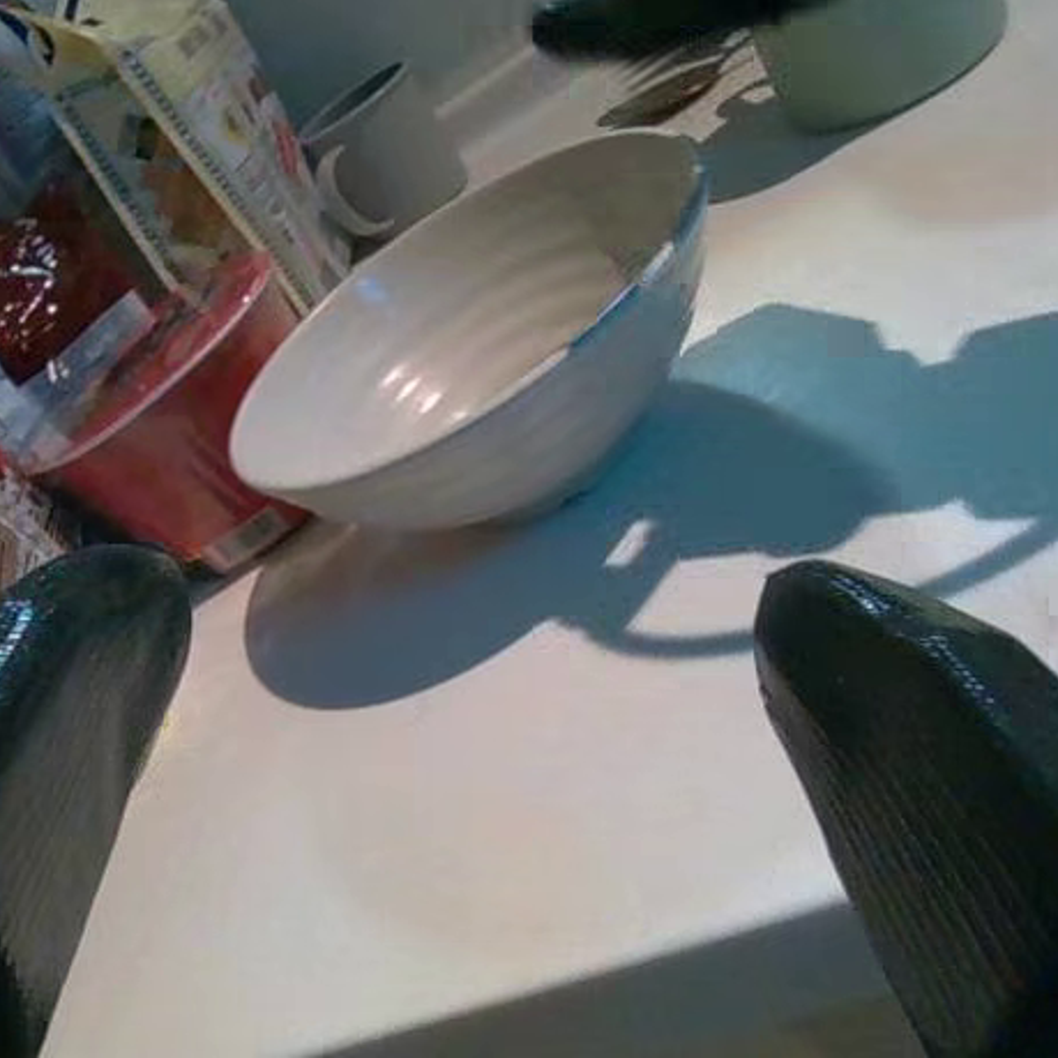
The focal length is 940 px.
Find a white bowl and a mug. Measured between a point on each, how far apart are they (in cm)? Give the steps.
White bowl: at (455, 390), depth ≈ 34.5 cm
Mug: at (381, 148), depth ≈ 56.5 cm
Offset across the image ≈ 17.6 cm
Depth offset = 56.5 − 34.5 = 22.0 cm
Distance = √(offset across the image² + depth offset²) = √(17.6² + 22.0²) = 28.2 cm
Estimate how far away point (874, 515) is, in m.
0.22
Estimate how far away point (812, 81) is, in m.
0.35
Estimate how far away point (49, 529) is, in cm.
35.7
